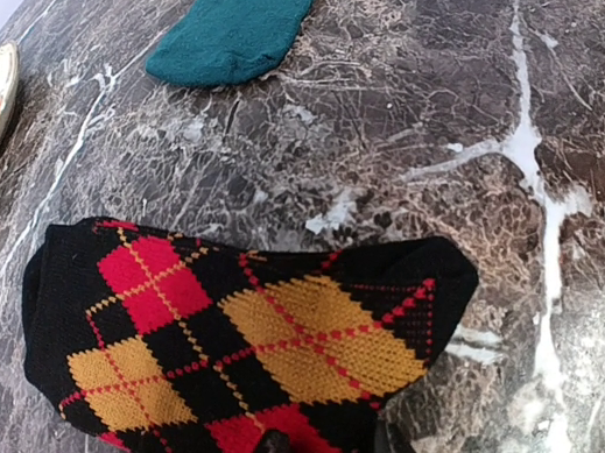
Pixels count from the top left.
left or right from the gripper to the teal sock at pixel (237, 32) ... Left
forward reach from the jaw tips to the teal sock at pixel (237, 32) ... 14.0cm
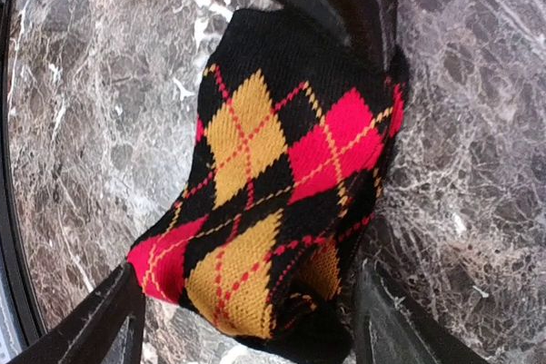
forward reach from the jaw tips to the argyle fabric at pixel (252, 250) ... 0.5cm
